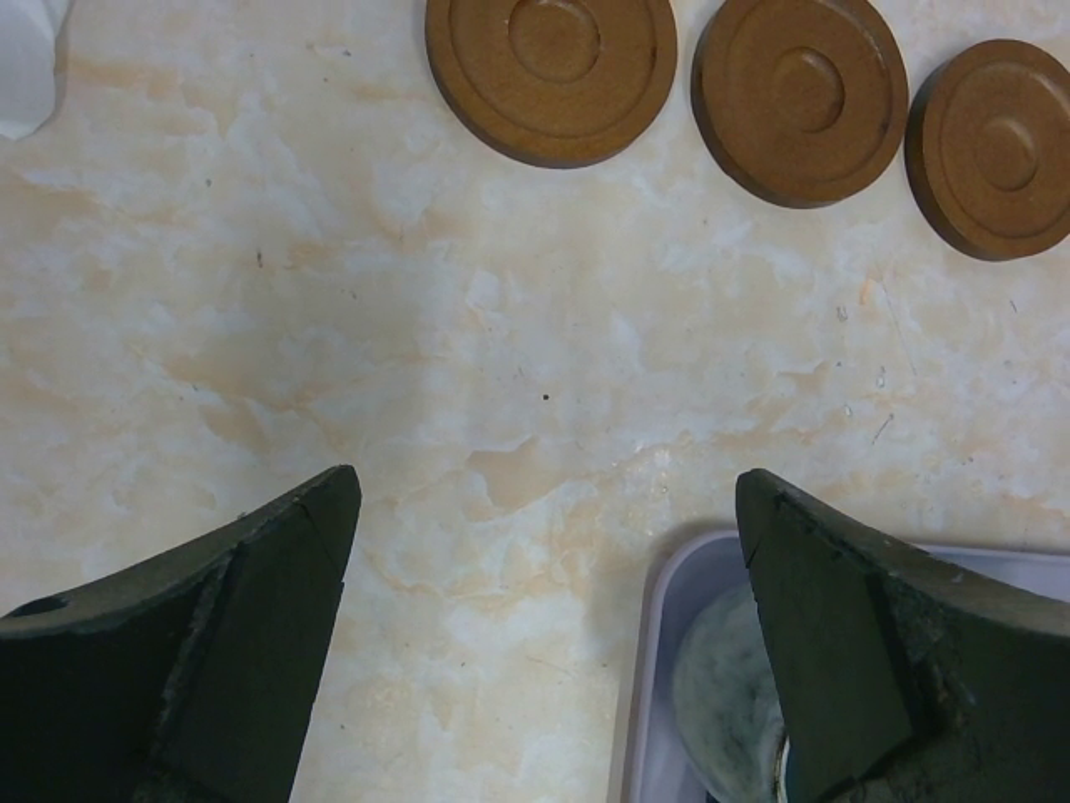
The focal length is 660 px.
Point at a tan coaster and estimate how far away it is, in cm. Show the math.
Pixel: (990, 121)
Edge pixels: (988, 42), (988, 258)
Size in pixels = 258 - 42 = 216 px
True size ≈ 10.7 cm
Distance from the camera = focal length * true size / size in pixels = 660 * 10.7 / 216 = 32.7 cm
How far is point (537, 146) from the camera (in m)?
0.273
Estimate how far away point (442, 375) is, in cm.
27.2
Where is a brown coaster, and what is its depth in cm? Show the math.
Pixel: (555, 82)
Edge pixels: (438, 83), (671, 83)
Size in pixels = 671 - 438 = 233 px
True size ≈ 10.2 cm
Distance from the camera = focal length * true size / size in pixels = 660 * 10.2 / 233 = 28.9 cm
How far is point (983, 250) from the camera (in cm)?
32.5
